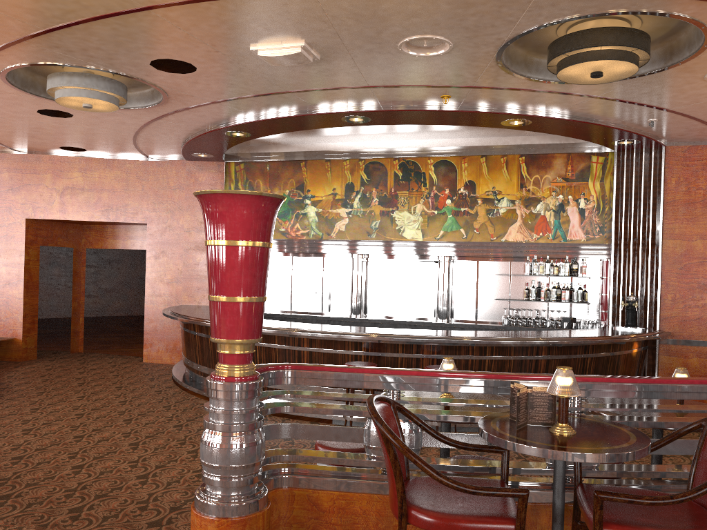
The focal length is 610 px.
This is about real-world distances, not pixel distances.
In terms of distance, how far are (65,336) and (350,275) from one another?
8279 millimetres

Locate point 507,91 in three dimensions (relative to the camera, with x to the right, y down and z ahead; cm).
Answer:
(158, -186, 626)

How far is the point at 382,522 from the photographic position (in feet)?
9.01

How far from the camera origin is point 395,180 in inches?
385

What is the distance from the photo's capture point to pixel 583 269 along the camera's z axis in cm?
887

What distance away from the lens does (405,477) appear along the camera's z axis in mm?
2578

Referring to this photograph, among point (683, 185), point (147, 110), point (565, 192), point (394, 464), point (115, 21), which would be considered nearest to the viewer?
point (394, 464)

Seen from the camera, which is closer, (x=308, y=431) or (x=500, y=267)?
(x=308, y=431)

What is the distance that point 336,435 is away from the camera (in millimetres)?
2862

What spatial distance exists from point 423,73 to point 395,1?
1556 millimetres

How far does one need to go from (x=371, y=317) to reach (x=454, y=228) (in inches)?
76.1

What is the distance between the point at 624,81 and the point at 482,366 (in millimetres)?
3236

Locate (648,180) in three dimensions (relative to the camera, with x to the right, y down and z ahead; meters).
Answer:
(4.08, -1.29, 8.46)

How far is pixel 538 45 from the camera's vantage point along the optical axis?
18.2ft

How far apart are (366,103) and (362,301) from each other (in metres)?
3.91

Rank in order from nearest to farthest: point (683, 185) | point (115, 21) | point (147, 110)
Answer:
point (115, 21)
point (147, 110)
point (683, 185)

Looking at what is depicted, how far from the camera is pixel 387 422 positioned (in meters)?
2.53

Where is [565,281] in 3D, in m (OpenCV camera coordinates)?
(3.18, 0.12, 9.20)

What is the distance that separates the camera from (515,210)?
9.22 meters

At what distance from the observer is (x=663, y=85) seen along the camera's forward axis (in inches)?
234

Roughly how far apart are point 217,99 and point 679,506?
238 inches

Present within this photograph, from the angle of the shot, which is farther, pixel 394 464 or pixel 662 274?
pixel 662 274
